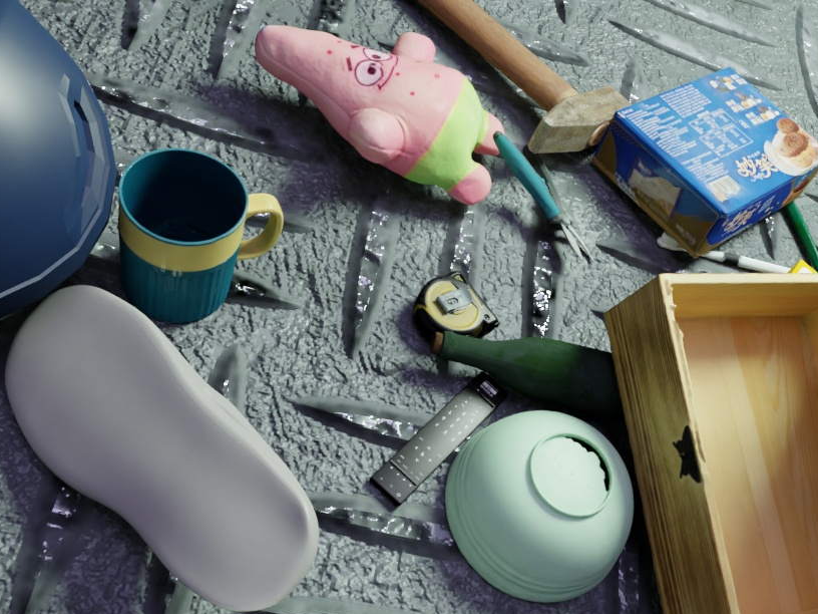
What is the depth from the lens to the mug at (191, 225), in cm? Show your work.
Opposite edges: (186, 149), (186, 323)
Physical size across the line of sight ≈ 12.7 cm
Apparent size = 323 - 149 = 174 px
Focal length ≈ 920 px
Depth = focal length * physical size / apparent size = 920 * 12.7 / 174 = 67.1 cm
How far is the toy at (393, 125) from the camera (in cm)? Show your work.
Opposite edges: (274, 25), (475, 204)
Physical size across the line of sight ≈ 23.7 cm
Apparent size = sqrt((475 - 274)^2 + (204 - 25)^2) = 269 px
Depth = focal length * physical size / apparent size = 920 * 23.7 / 269 = 81.1 cm
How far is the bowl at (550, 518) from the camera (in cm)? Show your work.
Opposite edges: (539, 410), (539, 602)
Physical size across the line of sight ≈ 14.5 cm
Apparent size = 602 - 410 = 192 px
Depth = focal length * physical size / apparent size = 920 * 14.5 / 192 = 69.5 cm
